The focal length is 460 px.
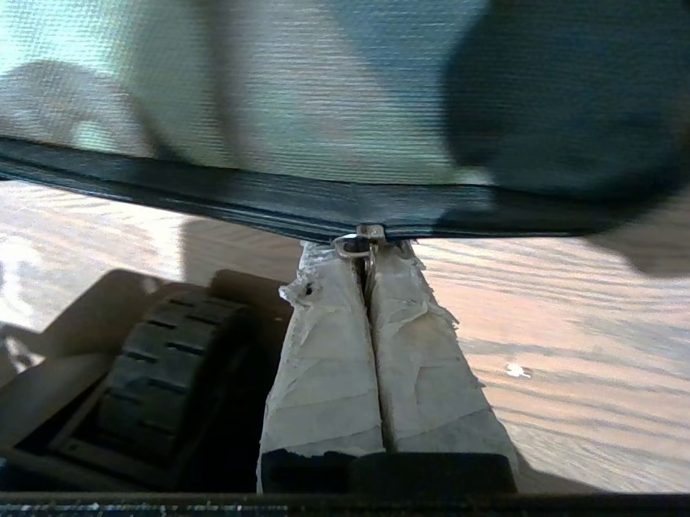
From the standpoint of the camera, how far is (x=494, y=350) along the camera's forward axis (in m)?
0.348

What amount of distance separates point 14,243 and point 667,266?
530 millimetres

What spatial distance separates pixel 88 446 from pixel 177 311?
0.326ft

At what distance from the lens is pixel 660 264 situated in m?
0.281

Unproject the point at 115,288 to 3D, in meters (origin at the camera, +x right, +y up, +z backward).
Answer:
(-0.216, -0.028, -0.423)

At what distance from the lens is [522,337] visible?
336 millimetres

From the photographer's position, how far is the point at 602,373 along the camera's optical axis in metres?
0.337

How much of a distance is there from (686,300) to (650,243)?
0.162 ft

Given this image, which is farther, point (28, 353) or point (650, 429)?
point (28, 353)

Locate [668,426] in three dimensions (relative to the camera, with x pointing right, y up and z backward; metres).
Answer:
(0.239, -0.125, -0.352)

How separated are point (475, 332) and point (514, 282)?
51 mm

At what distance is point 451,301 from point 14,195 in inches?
14.97

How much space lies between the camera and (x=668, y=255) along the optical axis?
0.277 metres

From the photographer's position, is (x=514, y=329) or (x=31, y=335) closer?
(x=514, y=329)

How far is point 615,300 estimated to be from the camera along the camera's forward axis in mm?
302

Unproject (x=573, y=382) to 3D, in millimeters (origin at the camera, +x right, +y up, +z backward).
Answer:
(167, -91, -348)

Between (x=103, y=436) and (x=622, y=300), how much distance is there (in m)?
0.334

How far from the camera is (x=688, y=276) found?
282mm

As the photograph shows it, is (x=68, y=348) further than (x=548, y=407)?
Yes

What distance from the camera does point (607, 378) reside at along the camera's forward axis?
339mm

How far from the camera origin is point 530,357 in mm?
345
